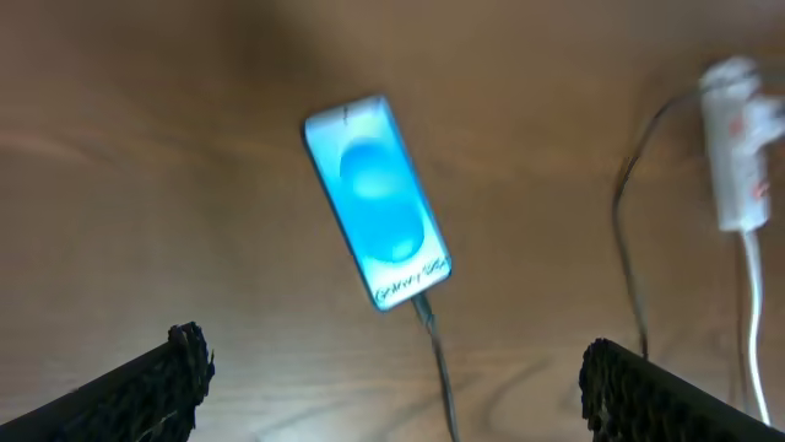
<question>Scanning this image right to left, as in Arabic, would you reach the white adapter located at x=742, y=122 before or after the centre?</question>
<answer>Before.</answer>
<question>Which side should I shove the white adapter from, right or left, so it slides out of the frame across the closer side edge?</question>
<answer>Left.</answer>
